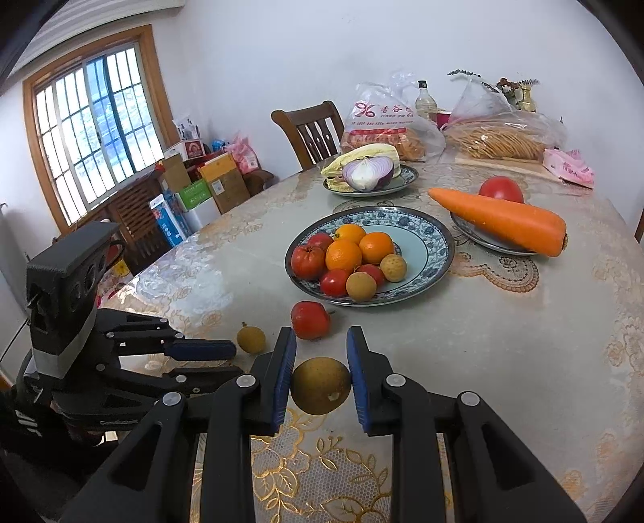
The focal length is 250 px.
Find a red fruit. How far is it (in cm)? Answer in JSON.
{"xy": [309, 318], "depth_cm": 18.0}
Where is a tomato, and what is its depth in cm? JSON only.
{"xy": [502, 188], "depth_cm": 23.0}
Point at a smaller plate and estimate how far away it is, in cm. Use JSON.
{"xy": [479, 237], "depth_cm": 23.3}
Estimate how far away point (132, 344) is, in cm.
14.5
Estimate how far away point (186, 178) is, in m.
1.533
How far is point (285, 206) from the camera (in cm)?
44.1
